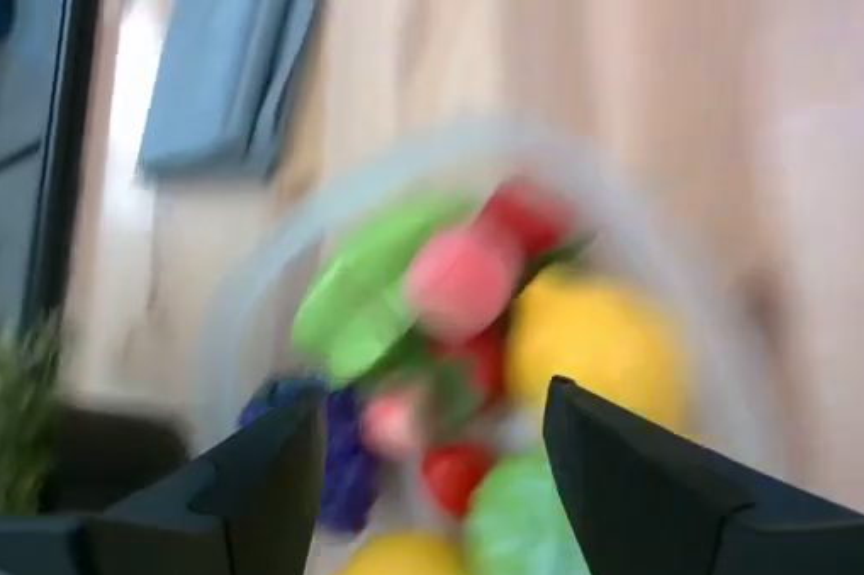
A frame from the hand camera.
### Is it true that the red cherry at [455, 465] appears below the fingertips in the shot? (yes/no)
Yes

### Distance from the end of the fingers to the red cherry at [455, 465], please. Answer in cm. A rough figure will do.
7cm

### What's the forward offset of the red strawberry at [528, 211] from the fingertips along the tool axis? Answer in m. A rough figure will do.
0.07m

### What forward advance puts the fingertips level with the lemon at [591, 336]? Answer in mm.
36mm

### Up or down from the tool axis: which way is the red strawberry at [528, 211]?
Up

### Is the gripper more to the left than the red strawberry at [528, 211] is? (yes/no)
Yes

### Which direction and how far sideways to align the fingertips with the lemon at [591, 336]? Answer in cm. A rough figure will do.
4cm right

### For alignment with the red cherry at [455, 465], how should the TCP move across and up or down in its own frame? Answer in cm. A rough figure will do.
1cm right, then 5cm down

